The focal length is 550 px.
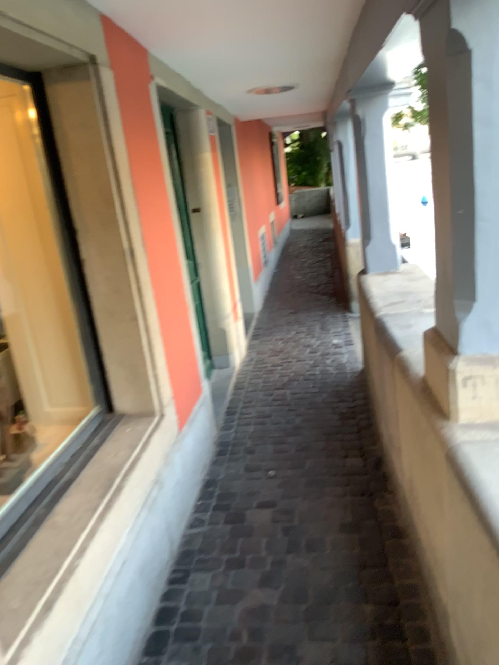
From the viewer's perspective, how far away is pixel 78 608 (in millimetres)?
1487

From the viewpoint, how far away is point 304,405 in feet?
11.6

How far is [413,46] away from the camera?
193 centimetres

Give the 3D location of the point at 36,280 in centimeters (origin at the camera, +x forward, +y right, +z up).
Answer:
(231, -90, 21)

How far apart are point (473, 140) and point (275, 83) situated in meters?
2.83

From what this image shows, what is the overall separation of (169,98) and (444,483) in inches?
117

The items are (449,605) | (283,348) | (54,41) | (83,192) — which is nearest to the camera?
(449,605)

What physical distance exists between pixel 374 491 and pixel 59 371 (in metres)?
1.51

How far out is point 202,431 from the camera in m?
2.96

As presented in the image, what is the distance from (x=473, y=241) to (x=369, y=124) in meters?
2.23

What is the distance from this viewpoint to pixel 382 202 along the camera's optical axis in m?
3.50

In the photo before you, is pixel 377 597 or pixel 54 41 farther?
pixel 377 597

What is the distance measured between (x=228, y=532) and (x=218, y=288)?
2.24 m

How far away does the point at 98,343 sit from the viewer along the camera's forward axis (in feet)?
7.39

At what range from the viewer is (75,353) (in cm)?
237

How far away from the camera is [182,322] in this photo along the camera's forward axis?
9.18 ft

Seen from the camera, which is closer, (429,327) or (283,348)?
(429,327)

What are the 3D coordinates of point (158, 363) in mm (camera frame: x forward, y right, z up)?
(2320, -388, -140)

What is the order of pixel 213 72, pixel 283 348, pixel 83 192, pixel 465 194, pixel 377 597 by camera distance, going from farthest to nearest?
pixel 283 348
pixel 213 72
pixel 83 192
pixel 377 597
pixel 465 194

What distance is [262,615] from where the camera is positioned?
1.87 meters

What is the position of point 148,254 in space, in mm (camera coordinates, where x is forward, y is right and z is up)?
(2336, -435, 323)

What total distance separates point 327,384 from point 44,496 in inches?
94.9

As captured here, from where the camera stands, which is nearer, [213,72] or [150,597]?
[150,597]
